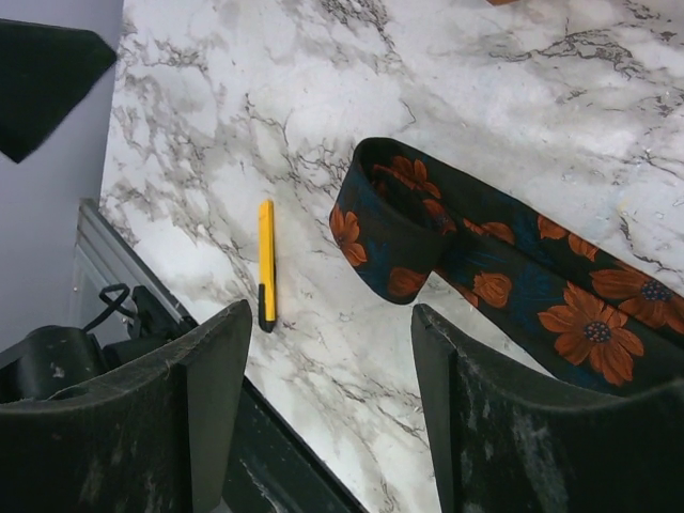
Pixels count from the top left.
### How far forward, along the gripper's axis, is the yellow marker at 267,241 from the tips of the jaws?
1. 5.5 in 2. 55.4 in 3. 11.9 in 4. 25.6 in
1.

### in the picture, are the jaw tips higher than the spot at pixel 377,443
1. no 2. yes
2.

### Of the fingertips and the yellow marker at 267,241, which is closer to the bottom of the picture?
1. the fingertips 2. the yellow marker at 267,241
1.

